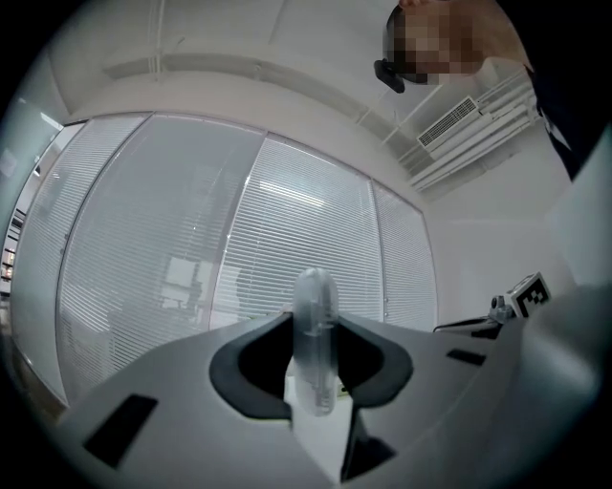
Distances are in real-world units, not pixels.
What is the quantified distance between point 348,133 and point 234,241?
65.06 inches

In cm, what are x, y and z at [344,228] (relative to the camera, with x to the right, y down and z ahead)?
(25.6, -11.2, 94.6)

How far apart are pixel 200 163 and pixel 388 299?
1.52m

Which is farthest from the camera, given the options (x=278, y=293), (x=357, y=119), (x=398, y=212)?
(x=357, y=119)

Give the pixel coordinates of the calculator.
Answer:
(313, 329)

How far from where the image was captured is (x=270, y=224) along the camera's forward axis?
0.74 m

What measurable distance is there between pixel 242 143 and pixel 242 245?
704 millimetres

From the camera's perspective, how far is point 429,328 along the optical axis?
111.3cm

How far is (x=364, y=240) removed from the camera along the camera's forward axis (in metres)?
1.00

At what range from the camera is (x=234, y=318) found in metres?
0.55

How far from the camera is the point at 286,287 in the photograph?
68.7 cm

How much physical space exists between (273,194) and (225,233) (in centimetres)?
35.2

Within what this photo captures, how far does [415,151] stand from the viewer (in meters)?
1.55

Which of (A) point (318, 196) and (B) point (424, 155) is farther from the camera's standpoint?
(B) point (424, 155)

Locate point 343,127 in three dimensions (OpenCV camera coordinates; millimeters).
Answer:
(426, -1359, 1359)

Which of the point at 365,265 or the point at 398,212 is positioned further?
the point at 398,212

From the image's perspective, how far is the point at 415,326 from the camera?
101.6 centimetres

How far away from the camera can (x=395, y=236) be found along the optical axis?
1175 mm
